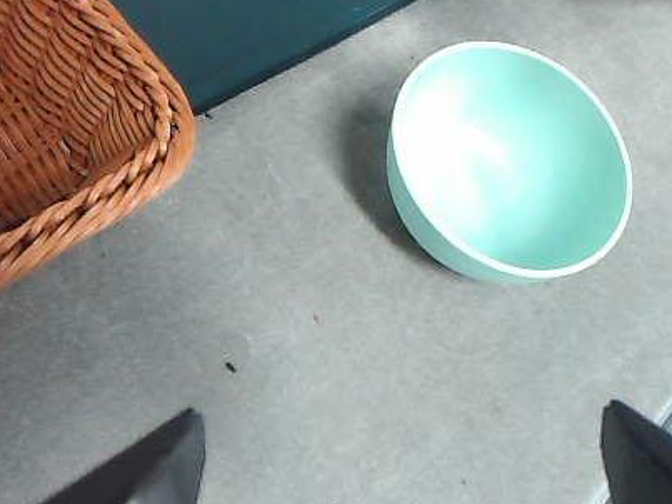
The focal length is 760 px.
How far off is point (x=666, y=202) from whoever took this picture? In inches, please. 16.6 in.
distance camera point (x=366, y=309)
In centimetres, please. Approximately 35.0 cm.
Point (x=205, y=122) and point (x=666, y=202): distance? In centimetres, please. I get 26.0 cm.
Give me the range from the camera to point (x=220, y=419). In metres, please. The camera is 0.316 m from point (x=220, y=419).
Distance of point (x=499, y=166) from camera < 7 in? no
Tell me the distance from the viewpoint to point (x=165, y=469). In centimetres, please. The depth is 10.7 cm.
